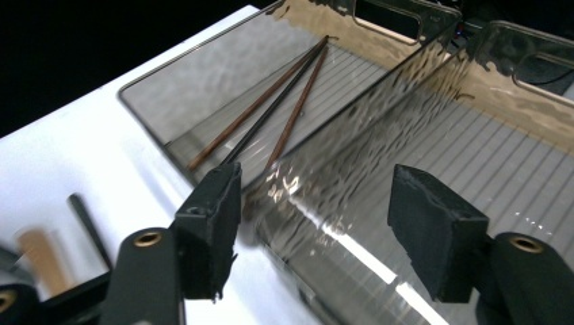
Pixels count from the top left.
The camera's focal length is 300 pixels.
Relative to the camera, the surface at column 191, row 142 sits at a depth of 0.300 meters.
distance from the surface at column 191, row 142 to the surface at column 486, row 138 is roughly 0.277 meters
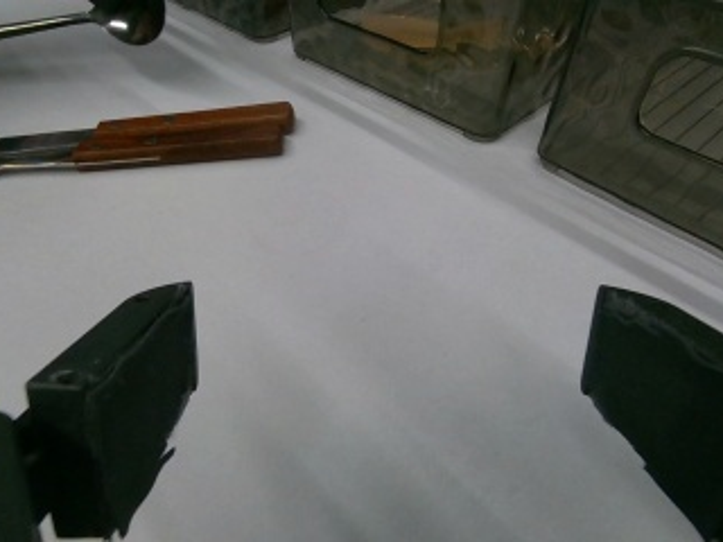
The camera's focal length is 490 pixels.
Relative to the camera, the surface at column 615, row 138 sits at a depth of 0.190 meters.
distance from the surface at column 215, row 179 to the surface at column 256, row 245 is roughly 0.050 meters
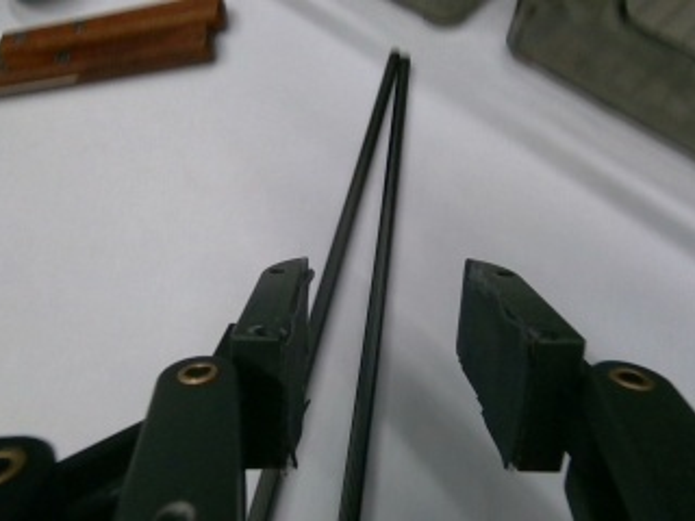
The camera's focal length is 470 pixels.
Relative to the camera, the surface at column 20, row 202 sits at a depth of 0.171 meters.
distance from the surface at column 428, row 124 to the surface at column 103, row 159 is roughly 0.122 meters
